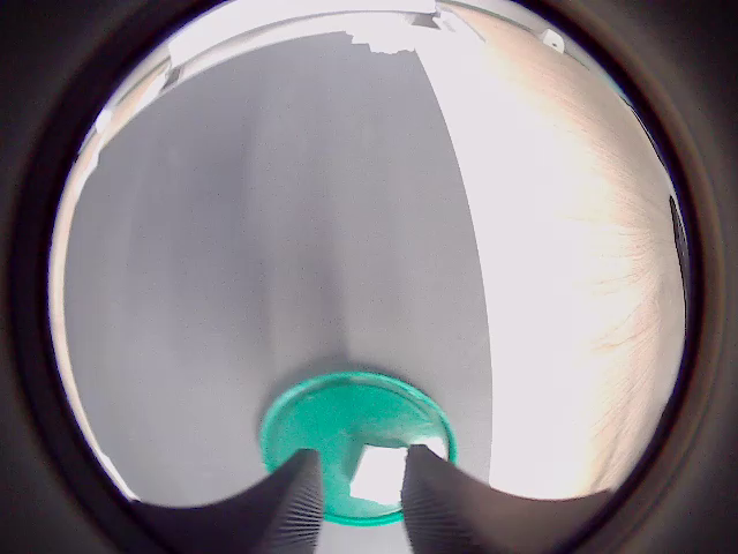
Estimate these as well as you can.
Distance of the lid from the lens? 12.3 cm
Estimate how far from the lens the point at (127,315) is. 12.8 cm
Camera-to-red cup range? red cup not visible
